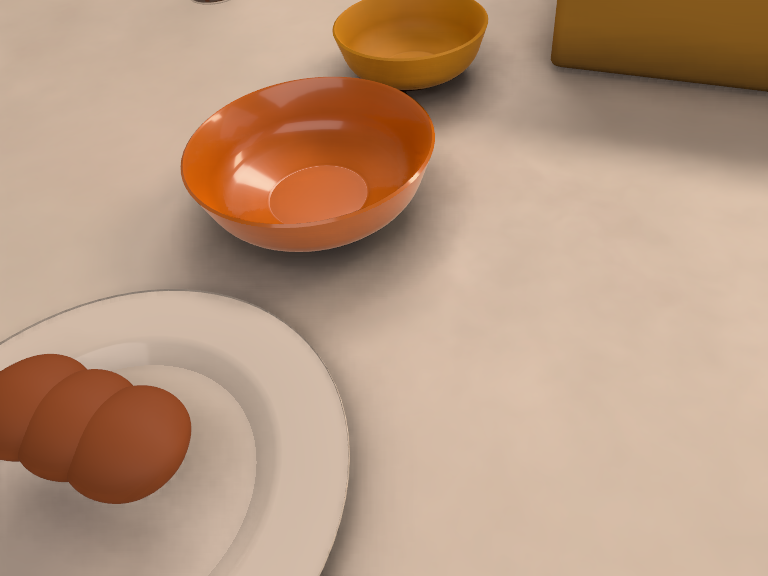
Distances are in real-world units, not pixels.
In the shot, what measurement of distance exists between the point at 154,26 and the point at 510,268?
21.40 inches

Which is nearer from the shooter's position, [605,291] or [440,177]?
[605,291]

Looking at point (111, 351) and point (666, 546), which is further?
point (111, 351)

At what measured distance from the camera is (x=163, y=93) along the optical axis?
635 millimetres

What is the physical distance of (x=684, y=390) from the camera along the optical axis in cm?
36.1

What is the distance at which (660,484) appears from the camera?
325 mm

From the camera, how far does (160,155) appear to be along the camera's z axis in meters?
0.563

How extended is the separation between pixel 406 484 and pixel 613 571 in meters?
0.105

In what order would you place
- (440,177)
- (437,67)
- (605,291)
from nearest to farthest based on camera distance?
(605,291) → (440,177) → (437,67)

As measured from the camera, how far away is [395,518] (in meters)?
0.325

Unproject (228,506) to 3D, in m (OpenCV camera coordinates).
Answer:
(-0.079, 0.112, 0.332)

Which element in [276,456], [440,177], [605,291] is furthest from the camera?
[440,177]

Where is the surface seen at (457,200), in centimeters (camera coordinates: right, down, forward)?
(5.5, -6.6, 48.8)

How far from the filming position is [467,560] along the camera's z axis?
0.308 meters

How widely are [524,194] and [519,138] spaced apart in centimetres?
7.2

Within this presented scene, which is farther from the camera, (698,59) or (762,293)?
(698,59)

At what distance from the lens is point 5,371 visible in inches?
12.78

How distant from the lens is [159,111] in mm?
613

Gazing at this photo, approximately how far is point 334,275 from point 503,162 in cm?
17.2

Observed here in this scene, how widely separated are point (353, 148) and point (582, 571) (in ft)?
1.143

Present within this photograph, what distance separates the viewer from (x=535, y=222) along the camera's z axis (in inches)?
18.28

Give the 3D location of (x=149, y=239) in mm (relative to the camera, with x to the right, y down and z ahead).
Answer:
(-176, -36, 488)

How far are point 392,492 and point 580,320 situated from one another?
6.25 inches
